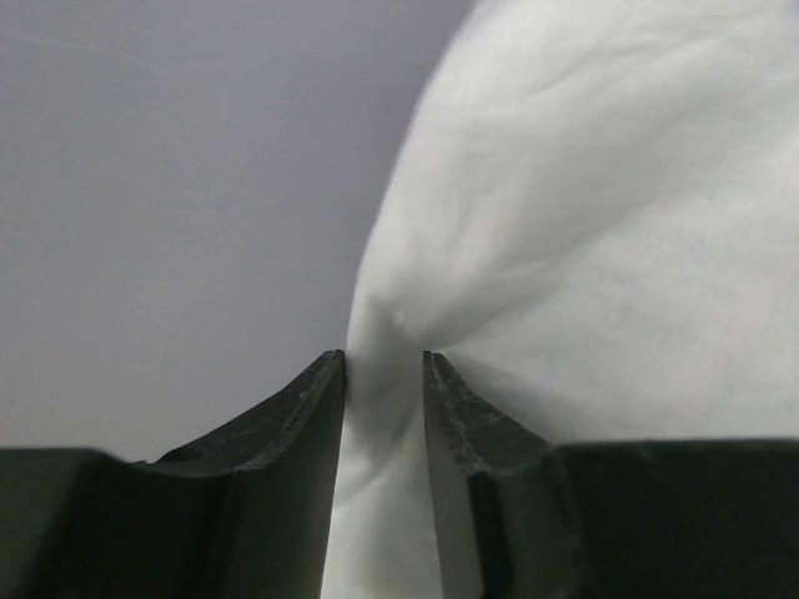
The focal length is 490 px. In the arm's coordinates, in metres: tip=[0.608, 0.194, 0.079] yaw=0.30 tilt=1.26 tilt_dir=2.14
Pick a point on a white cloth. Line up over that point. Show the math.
White cloth: at (599, 225)
Going straight down, the gripper lands at: (393, 361)
Gap right in the image ≈ 0.063 m
Gap up in the image ≈ 0.032 m
Image right, in the arm's axes = (cos(yaw), sin(yaw)) = (cos(0.30), sin(0.30)) = (0.955, 0.296)
Image up, in the arm's axes = (-sin(yaw), cos(yaw)) = (-0.296, 0.955)
Move = gap right × image right + gap up × image up = 0.063 × (0.955, 0.296) + 0.032 × (-0.296, 0.955) = (0.051, 0.049) m
Target = tip + move = (0.608, 0.194) + (0.051, 0.049) = (0.659, 0.243) m
Length of the move = √(0.051² + 0.049²) = 0.071 m
Lined up already (within 0.02 m)? 0.071 ≥ 0.02, so no
